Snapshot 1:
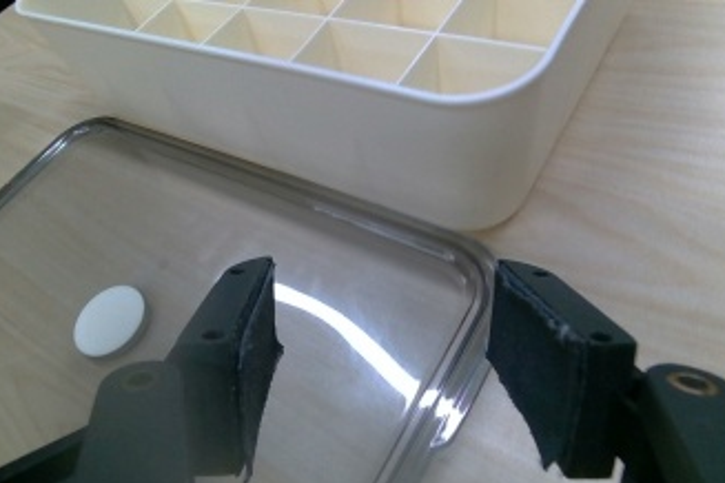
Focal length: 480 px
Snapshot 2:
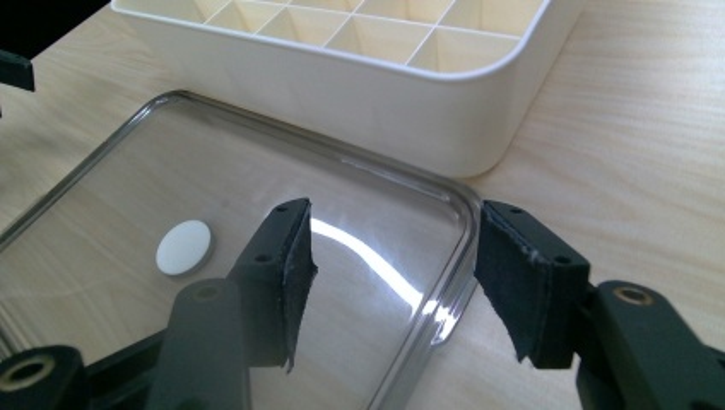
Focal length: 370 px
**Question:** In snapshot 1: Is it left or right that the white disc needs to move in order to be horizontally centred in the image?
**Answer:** Right

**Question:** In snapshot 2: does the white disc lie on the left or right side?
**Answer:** Left

